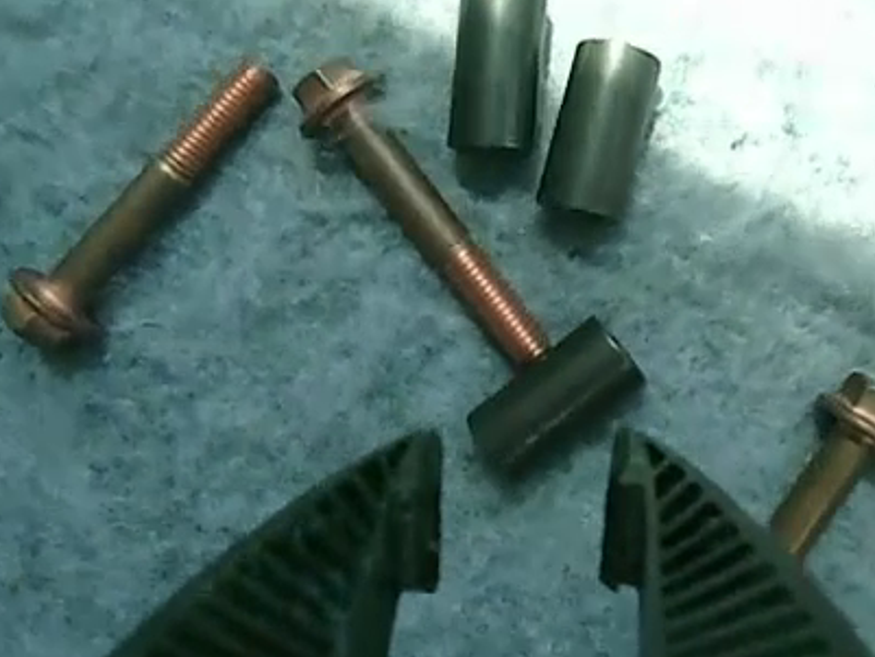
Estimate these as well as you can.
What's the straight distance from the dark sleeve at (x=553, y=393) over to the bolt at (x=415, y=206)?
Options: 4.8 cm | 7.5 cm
4.8 cm
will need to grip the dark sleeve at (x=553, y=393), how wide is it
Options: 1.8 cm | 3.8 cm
1.8 cm
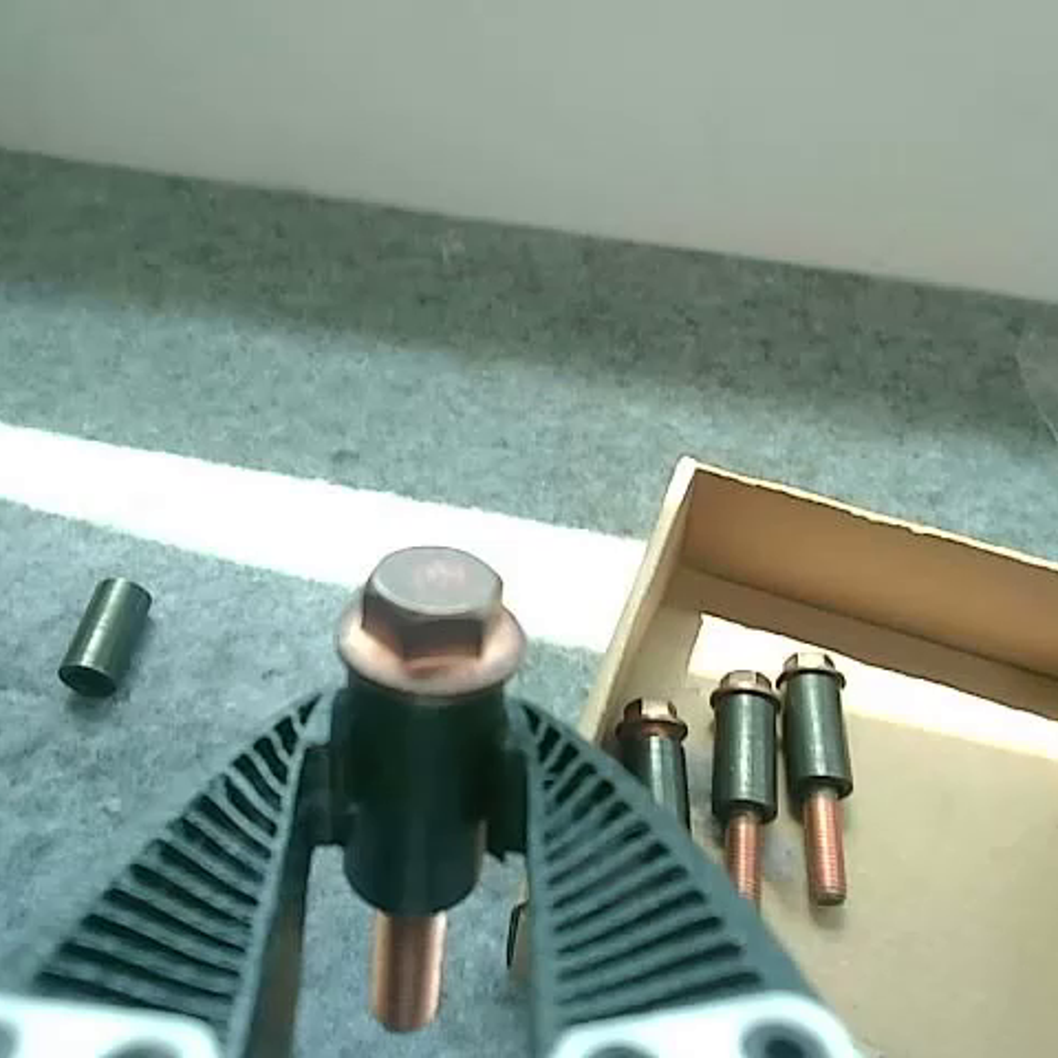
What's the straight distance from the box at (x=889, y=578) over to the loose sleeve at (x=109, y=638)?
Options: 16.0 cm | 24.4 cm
24.4 cm
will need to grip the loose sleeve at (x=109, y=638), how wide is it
1.8 cm.
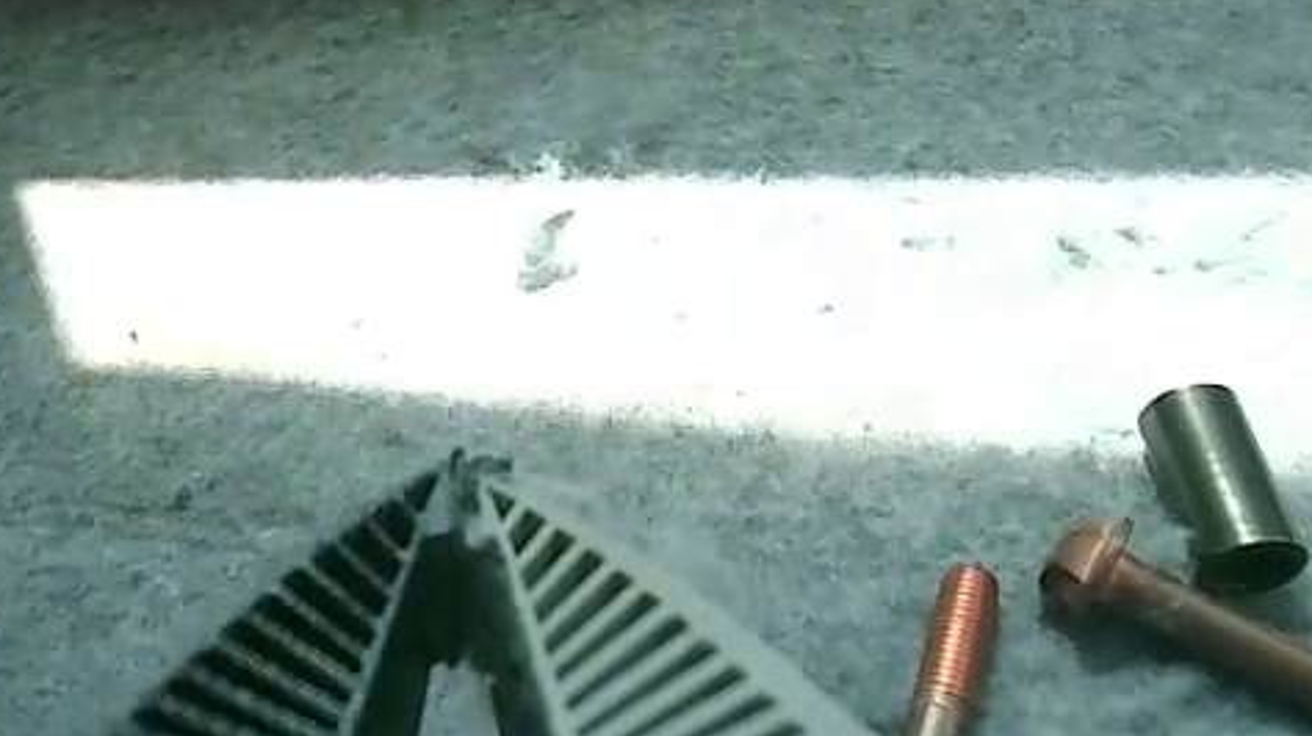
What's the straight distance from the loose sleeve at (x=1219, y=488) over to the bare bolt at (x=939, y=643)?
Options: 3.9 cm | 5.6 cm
5.6 cm
